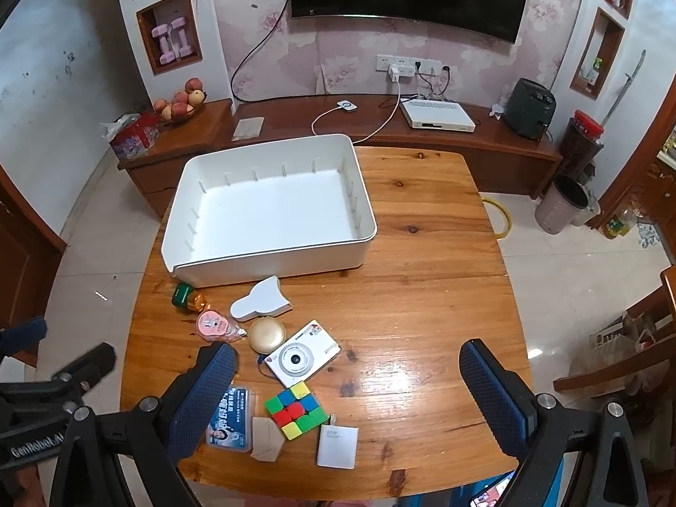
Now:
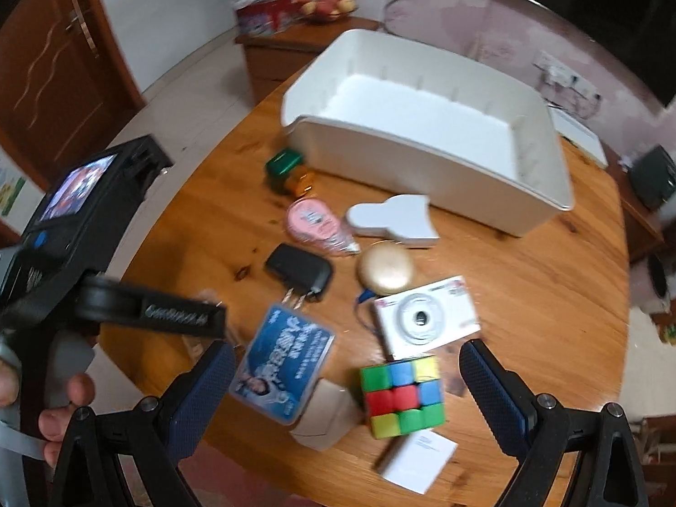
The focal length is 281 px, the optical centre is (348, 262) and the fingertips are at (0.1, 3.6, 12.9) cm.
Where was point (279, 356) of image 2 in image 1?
[223, 413]
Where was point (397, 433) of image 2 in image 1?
[300, 433]
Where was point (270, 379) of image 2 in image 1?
[224, 428]
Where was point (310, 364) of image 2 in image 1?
[241, 411]
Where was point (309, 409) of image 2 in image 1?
[254, 437]
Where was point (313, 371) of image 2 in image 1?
[244, 414]
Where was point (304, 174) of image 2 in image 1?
[196, 296]
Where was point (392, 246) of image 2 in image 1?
[264, 321]
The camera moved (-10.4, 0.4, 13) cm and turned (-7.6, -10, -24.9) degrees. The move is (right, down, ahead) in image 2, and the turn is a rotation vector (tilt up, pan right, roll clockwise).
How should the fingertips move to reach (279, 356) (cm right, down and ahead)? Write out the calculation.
In image 1: (223, 413)
Lens distortion: too large to triangulate
Estimated depth ≈ 20.3 cm
Right of the camera ≈ -5.3 cm
Down from the camera ≈ 7.2 cm
Offset = (right, down, depth) - fingertips = (-5.3, 7.2, 20.3) - (0.1, 3.6, 12.9) = (-5.4, 3.6, 7.4) cm
If I closed now, would that point be between the fingertips? no
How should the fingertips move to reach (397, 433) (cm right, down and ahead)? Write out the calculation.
In image 1: (300, 433)
Lens distortion: too large to triangulate
Estimated depth ≈ 16.6 cm
Right of the camera ≈ 3.4 cm
Down from the camera ≈ 11.8 cm
Offset = (right, down, depth) - fingertips = (3.4, 11.8, 16.6) - (0.1, 3.6, 12.9) = (3.3, 8.2, 3.7) cm
If I closed now, would that point be between the fingertips? no
